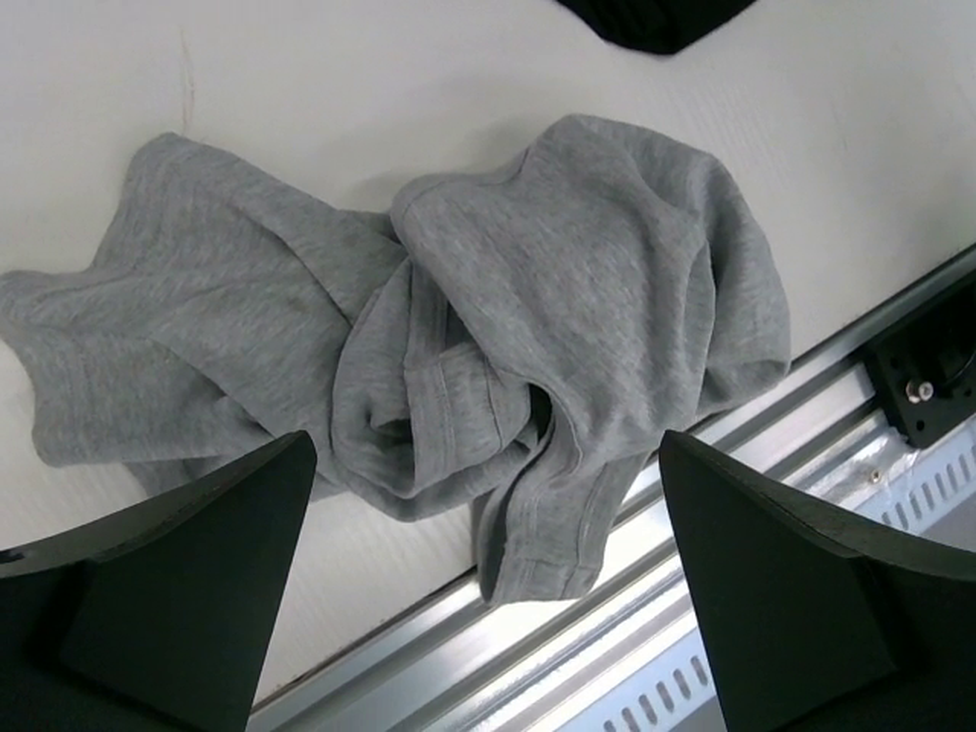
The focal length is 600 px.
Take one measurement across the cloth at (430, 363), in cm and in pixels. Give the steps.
True size ~ 30.6 cm
Edge pixels: (34, 382), (789, 347)
Size in pixels = sqrt((789 - 34)**2 + (382 - 347)**2) = 756 px
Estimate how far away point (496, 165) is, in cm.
27.8
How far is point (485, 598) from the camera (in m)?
0.270
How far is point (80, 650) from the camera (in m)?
0.067
